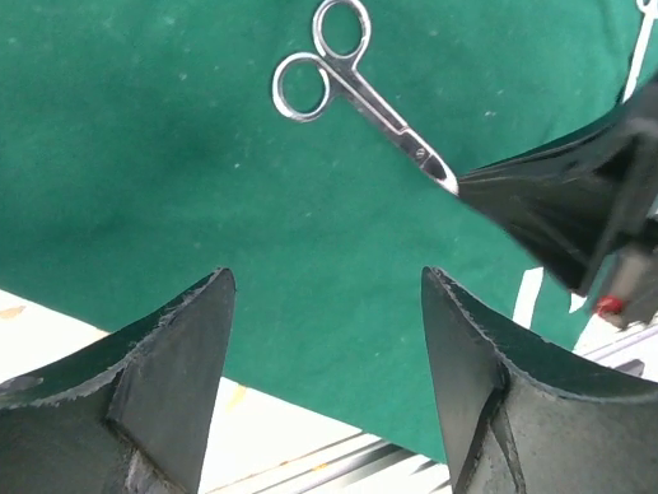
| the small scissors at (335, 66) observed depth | 20 centimetres. |
